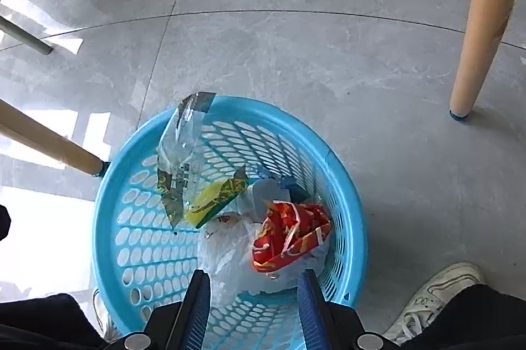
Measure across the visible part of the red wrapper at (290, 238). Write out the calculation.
Actual size ≈ 6.8 cm
Edges: (261, 226), (314, 249)
Apparent size = √((314 − 261)² + (249 − 226)²) = 58 px
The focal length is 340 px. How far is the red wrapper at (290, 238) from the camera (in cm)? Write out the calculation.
Depth = focal length × actual size ÷ apparent size = 340 × 6.8 ÷ 58 = 39.9 cm
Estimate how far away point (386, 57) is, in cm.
51.8
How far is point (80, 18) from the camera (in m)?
0.74
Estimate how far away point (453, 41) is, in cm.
48.6
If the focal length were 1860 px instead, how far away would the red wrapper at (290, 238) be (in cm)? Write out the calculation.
Depth = focal length × actual size ÷ apparent size = 1860 × 6.8 ÷ 58 = 218.1 cm
